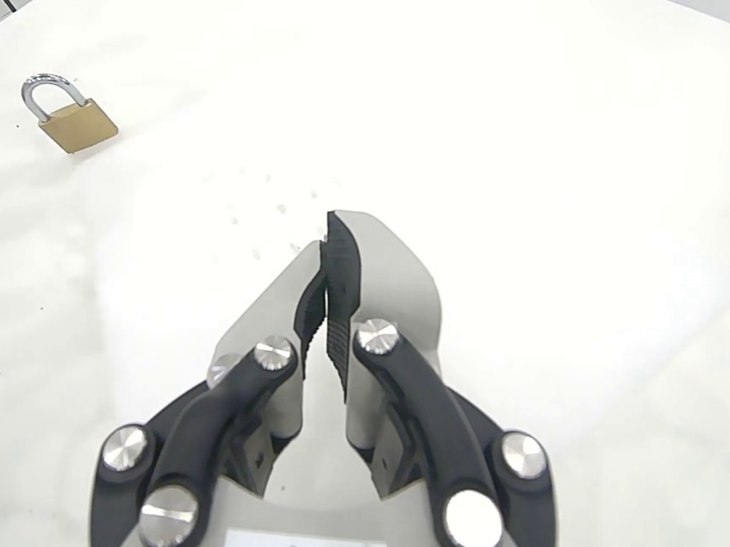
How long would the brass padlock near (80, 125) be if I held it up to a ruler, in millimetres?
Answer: Best guess, 62 mm.
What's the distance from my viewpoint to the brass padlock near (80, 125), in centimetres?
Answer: The brass padlock near (80, 125) sits about 30.5 cm away.
